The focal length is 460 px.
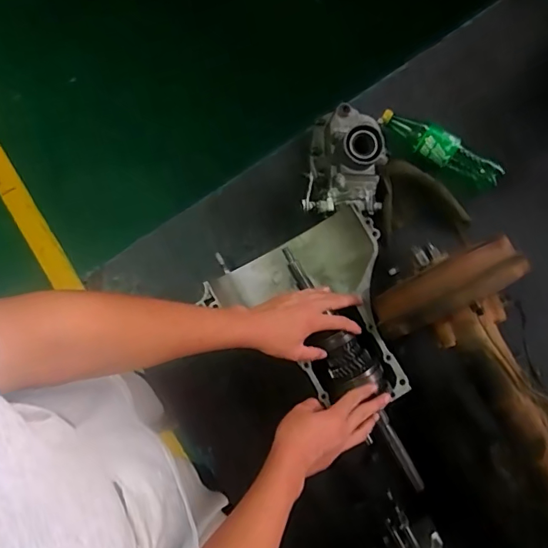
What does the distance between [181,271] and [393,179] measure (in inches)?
16.01

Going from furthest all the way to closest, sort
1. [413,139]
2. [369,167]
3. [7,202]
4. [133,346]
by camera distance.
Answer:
[7,202] > [413,139] > [369,167] > [133,346]

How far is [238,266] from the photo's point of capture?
0.825m

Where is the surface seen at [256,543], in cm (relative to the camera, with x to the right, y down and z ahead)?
(-1.7, 25.6, 44.0)

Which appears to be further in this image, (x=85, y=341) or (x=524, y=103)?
(x=524, y=103)

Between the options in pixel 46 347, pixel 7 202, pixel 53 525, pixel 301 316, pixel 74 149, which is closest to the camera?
pixel 53 525

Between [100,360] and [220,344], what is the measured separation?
0.168 m

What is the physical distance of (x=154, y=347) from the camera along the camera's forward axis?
476mm

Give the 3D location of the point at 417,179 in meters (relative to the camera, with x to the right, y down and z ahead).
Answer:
(0.249, -0.163, 0.800)

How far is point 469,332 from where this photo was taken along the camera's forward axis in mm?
664

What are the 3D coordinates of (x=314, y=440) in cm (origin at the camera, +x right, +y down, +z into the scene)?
(5.0, 20.6, 57.1)

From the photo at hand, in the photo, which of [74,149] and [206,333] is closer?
[206,333]

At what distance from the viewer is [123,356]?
17.68 inches

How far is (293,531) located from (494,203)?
2.200 ft

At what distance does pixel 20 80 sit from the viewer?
170.8cm

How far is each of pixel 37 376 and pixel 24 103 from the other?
1652 millimetres

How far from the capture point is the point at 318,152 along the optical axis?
82.9 cm

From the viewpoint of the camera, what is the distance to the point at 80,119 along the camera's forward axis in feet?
5.796

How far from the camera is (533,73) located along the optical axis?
2.977 feet

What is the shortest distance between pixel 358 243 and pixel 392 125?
25.6 centimetres

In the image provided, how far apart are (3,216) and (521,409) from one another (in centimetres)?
164.3

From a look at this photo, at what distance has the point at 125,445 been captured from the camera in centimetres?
47.4

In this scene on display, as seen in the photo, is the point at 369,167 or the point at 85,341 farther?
the point at 369,167
